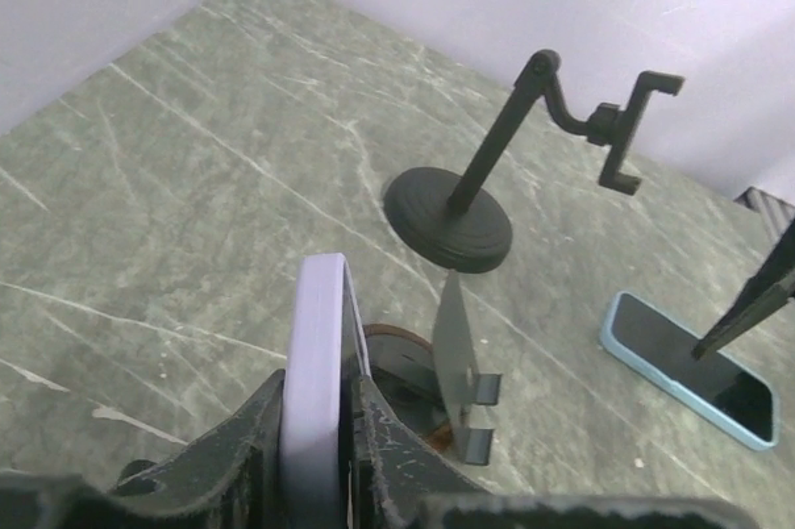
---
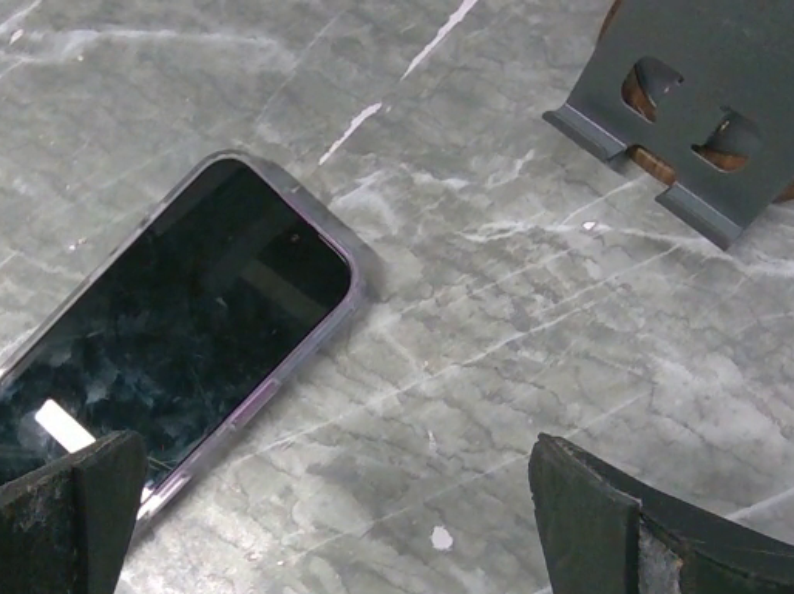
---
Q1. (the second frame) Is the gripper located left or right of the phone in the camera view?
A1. right

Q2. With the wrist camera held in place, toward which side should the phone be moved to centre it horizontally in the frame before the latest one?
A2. left

